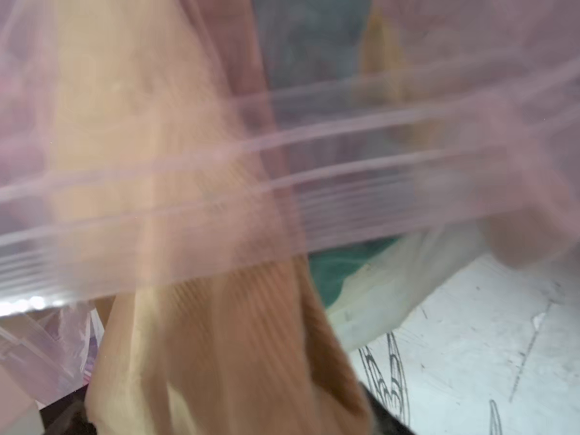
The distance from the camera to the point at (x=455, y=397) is 16.2 cm.
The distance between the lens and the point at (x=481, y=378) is 15.4 cm.
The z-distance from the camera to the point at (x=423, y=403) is 17.1 cm.
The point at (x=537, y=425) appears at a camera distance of 14.4 cm.
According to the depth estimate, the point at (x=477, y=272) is 14.9 cm from the camera.
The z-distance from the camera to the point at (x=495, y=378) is 15.1 cm.
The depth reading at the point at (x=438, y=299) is 16.1 cm.
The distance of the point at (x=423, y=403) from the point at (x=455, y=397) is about 1.6 cm.
